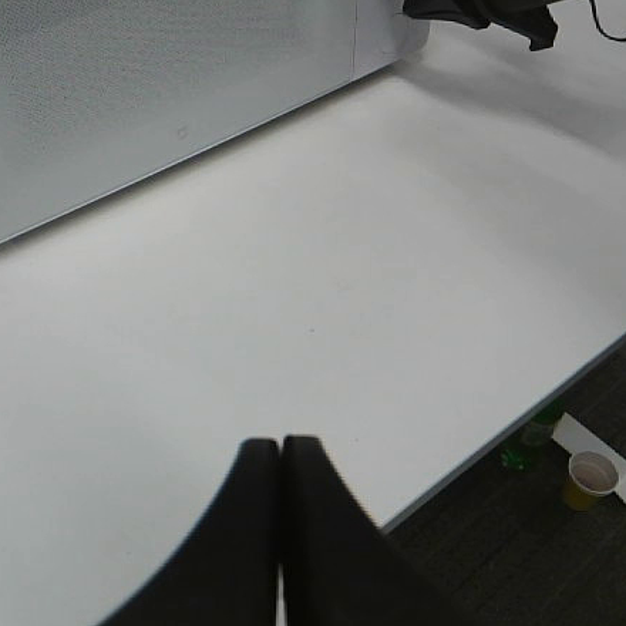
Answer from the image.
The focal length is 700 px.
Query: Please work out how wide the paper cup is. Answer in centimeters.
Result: 8.1 cm.
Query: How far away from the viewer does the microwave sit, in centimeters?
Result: 45.8 cm.
